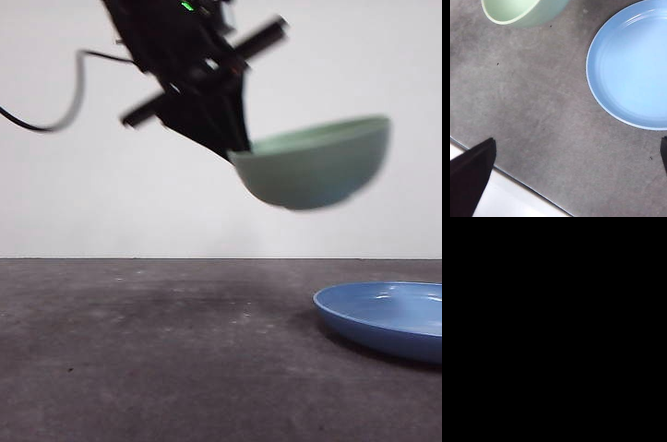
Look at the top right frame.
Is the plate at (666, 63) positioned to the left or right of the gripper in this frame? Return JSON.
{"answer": "right"}
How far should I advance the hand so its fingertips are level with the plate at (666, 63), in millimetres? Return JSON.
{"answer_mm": 231}
